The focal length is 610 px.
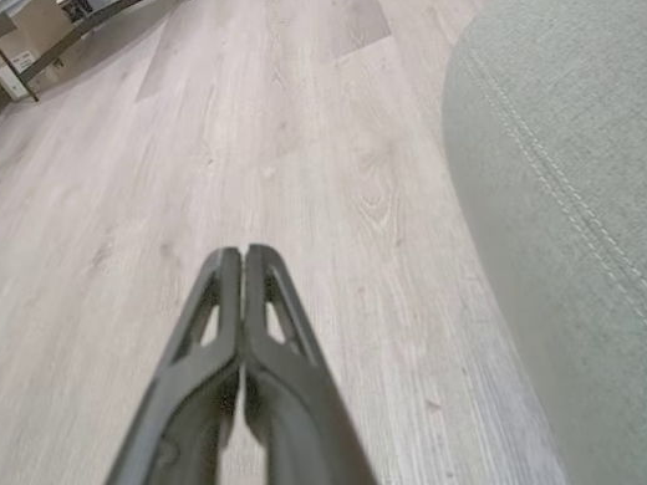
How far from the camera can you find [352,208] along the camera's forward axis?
964 mm

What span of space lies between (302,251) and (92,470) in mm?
404

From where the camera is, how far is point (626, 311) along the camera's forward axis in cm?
28.1

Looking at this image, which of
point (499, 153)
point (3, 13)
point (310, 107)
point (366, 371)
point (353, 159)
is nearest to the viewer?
point (499, 153)

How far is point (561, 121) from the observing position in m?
0.355

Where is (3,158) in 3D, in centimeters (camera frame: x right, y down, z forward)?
(-104.2, -26.6, 190.3)

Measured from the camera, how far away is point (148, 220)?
120.1 cm

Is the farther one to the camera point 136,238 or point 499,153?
point 136,238

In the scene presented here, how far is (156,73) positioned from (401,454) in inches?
59.39

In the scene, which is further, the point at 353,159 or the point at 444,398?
the point at 353,159

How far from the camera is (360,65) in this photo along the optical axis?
1.301m

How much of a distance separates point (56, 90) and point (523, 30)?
217.2cm

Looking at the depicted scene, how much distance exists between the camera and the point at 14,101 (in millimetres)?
2399

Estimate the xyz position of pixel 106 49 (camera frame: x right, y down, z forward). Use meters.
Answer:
(-0.868, -0.772, 2.352)

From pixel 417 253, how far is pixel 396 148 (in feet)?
0.812

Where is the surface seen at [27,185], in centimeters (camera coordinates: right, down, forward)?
(-81.7, -15.1, 163.6)

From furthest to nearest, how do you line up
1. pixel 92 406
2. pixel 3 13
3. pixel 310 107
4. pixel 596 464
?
1. pixel 3 13
2. pixel 310 107
3. pixel 92 406
4. pixel 596 464

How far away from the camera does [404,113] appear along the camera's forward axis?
109.1 cm

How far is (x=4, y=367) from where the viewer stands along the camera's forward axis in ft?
3.475

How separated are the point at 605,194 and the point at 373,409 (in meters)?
0.445

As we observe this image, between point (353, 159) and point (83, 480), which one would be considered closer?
point (83, 480)

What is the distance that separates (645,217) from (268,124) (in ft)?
3.419

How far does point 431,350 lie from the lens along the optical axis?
2.394 feet
